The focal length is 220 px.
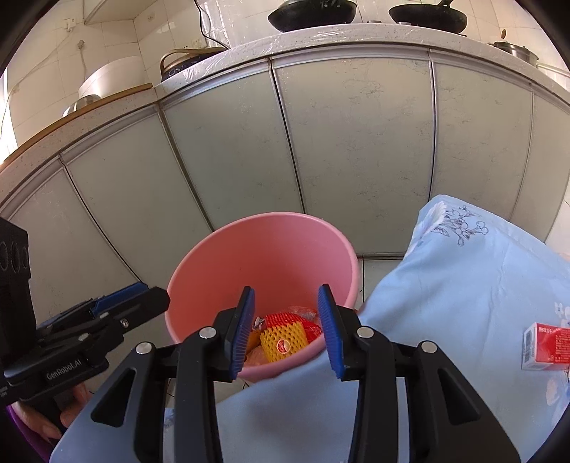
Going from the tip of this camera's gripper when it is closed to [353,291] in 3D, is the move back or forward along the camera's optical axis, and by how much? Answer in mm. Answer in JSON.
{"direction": "forward", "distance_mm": 54}

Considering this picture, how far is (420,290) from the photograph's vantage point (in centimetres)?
17.2

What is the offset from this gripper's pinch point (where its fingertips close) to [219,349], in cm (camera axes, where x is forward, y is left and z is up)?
(-5.7, 2.6, -0.6)

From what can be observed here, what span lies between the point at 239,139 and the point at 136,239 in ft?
1.300

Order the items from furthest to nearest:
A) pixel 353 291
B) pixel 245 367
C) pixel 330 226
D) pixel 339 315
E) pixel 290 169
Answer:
1. pixel 290 169
2. pixel 330 226
3. pixel 353 291
4. pixel 245 367
5. pixel 339 315

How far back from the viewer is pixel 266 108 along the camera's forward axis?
0.492m

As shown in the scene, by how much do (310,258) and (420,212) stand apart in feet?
0.630

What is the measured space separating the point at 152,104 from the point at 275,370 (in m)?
0.727

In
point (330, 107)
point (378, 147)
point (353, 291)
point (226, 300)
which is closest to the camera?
point (353, 291)

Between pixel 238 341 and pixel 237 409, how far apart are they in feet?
0.343

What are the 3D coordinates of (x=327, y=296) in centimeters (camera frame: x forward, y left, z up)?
(10.6, -2.1, -3.1)

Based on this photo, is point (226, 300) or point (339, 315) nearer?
point (339, 315)

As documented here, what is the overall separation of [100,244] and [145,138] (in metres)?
0.325

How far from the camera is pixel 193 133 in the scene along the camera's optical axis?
0.572 metres

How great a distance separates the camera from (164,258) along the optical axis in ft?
1.947

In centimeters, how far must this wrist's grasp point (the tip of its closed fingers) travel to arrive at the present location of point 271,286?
25.0

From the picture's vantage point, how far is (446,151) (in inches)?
17.28

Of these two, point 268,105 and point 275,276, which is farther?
point 268,105

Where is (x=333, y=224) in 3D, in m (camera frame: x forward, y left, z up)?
(0.695, -0.155, 0.033)

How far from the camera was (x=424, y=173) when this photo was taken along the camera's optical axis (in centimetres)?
50.0

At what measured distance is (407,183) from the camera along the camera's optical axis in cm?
53.8

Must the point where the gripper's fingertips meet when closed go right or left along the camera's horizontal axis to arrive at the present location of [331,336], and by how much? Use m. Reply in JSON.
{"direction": "right", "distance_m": 0.018}

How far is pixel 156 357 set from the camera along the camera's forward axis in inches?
2.42

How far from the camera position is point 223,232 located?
306mm

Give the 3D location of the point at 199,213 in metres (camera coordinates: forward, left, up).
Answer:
(0.760, 0.316, 0.078)

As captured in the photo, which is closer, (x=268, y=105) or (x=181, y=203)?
(x=268, y=105)

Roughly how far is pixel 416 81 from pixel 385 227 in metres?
0.452
